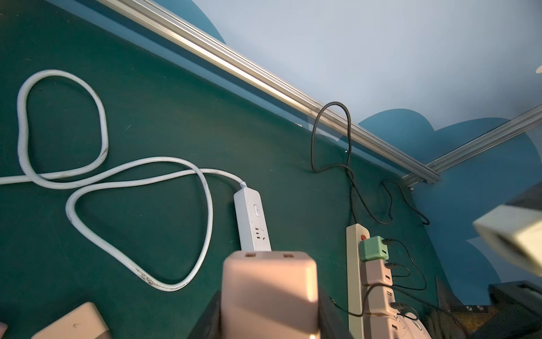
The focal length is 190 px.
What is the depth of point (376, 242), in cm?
36.2
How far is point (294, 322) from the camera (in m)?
0.074
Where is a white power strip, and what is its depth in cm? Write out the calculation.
Position in the image: (251, 224)
Edge pixels: (237, 221), (264, 217)
Size in the image = √((264 - 237)² + (221 - 217)²) = 27 px
Real size ≈ 4.4 cm
Depth = focal length × real size / size in the image = 190 × 4.4 / 27 = 31.0 cm
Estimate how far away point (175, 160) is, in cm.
29.7
